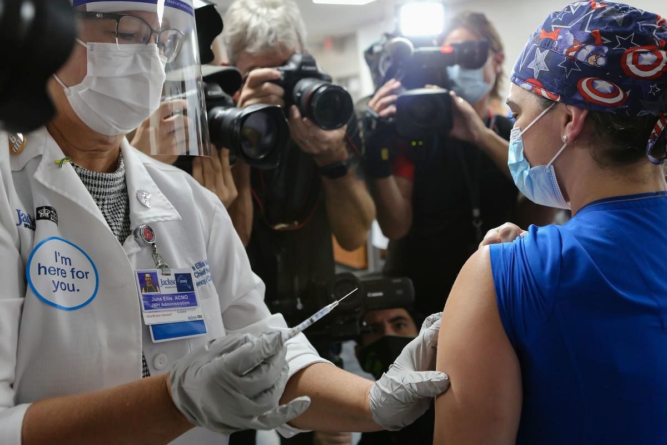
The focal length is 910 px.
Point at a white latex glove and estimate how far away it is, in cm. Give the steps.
Location: (235, 384)
Endpoints: (171, 385), (307, 397)
Span in pixels = √((307 - 171)² + (397 - 385)²) = 137 px
True span ≈ 16.7 cm
Depth = focal length × true span / span in pixels = 910 × 16.7 / 137 = 110.9 cm
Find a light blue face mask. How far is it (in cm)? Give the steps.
Location: (534, 176)
Endpoints: (514, 126), (549, 206)
Span in pixels = √((549 - 514)² + (206 - 126)²) = 87 px
True span ≈ 12.4 cm
Depth = focal length × true span / span in pixels = 910 × 12.4 / 87 = 129.7 cm
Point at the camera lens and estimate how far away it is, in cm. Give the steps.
Location: (250, 133)
Endpoints: (209, 119), (284, 144)
Span in pixels = √((284 - 209)² + (144 - 119)²) = 79 px
True span ≈ 14.0 cm
Depth = focal length × true span / span in pixels = 910 × 14.0 / 79 = 161.3 cm
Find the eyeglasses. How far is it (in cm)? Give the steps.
Location: (139, 32)
Endpoints: (76, 12), (179, 47)
Span in pixels = √((179 - 76)² + (47 - 12)²) = 109 px
True span ≈ 14.9 cm
Depth = focal length × true span / span in pixels = 910 × 14.9 / 109 = 124.4 cm
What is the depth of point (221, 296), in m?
1.400
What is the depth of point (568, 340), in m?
1.142
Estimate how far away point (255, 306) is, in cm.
141.2
